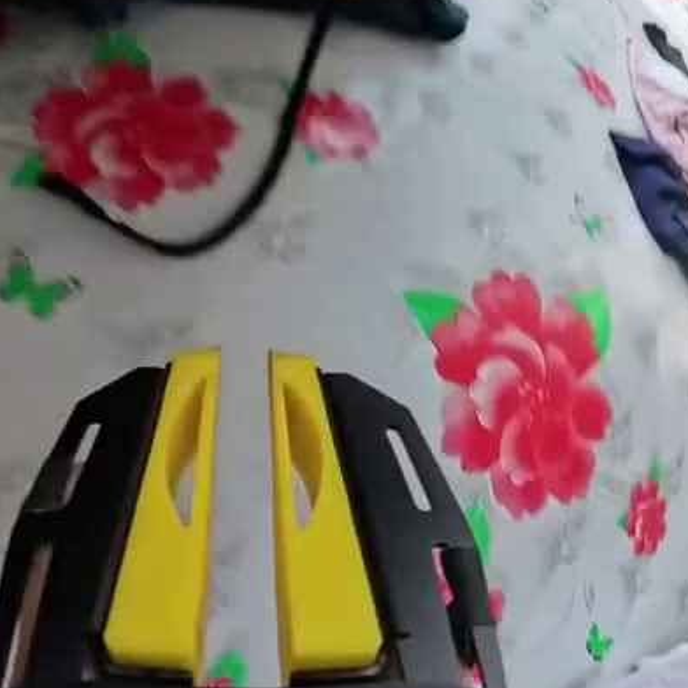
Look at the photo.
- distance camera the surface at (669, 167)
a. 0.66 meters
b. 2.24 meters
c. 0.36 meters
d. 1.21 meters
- a
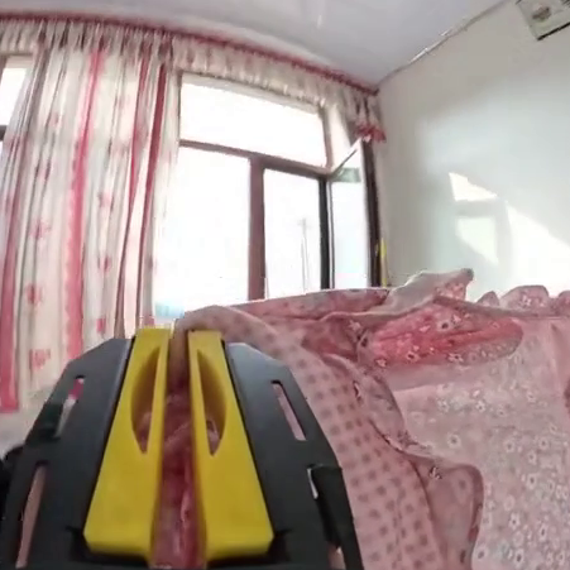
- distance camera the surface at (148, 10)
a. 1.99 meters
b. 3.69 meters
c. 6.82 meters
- a
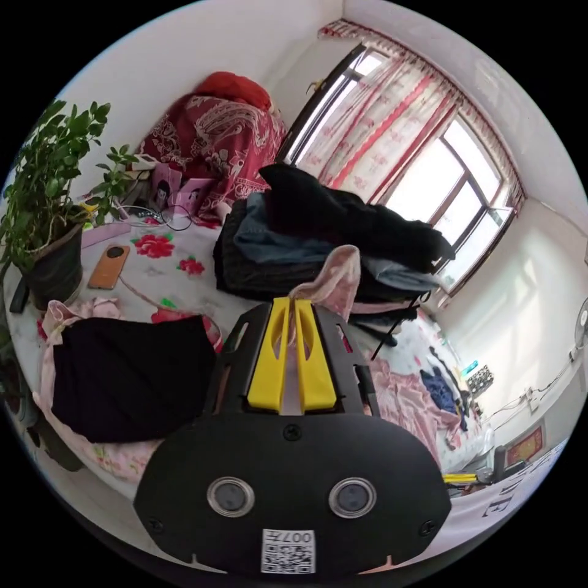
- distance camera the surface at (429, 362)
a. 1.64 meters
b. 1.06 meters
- b
